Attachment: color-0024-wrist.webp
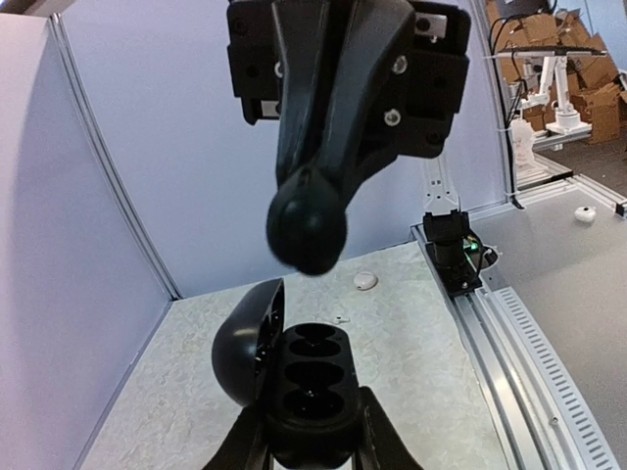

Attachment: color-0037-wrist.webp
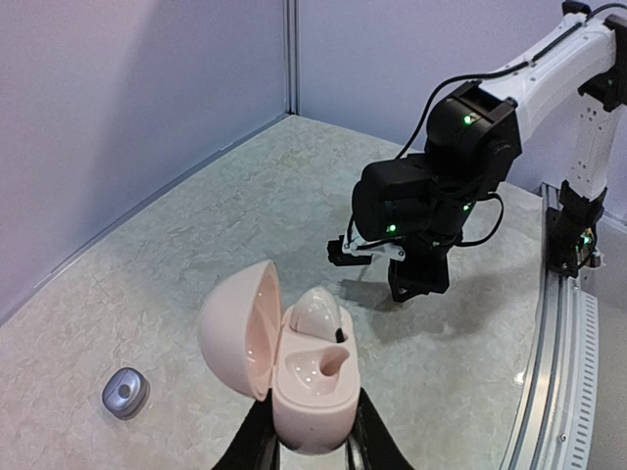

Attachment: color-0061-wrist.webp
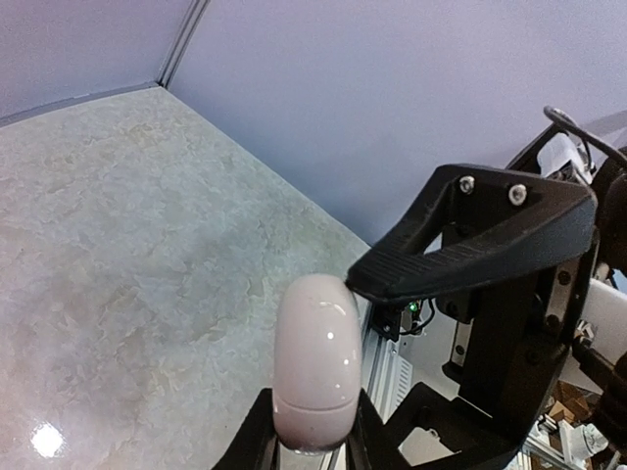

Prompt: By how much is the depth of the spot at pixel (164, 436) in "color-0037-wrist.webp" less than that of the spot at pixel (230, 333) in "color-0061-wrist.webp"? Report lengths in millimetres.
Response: 113 millimeters

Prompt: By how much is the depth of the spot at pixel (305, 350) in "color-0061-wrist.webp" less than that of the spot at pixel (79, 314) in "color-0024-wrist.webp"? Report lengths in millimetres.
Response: 544 millimeters

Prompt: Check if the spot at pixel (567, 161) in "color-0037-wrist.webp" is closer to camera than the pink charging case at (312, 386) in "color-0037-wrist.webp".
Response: no

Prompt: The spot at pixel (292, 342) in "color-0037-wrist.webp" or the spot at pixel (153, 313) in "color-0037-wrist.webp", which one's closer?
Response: the spot at pixel (292, 342) in "color-0037-wrist.webp"

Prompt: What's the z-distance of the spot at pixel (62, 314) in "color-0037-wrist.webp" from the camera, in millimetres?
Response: 412 millimeters

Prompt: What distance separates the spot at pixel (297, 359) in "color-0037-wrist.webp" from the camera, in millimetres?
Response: 76 millimeters

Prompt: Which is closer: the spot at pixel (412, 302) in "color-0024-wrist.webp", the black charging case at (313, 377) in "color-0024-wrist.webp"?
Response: the black charging case at (313, 377) in "color-0024-wrist.webp"

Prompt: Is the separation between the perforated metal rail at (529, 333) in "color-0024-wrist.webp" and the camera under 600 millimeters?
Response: yes

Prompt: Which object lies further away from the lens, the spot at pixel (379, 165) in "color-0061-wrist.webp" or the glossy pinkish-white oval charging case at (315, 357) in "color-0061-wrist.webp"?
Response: the spot at pixel (379, 165) in "color-0061-wrist.webp"

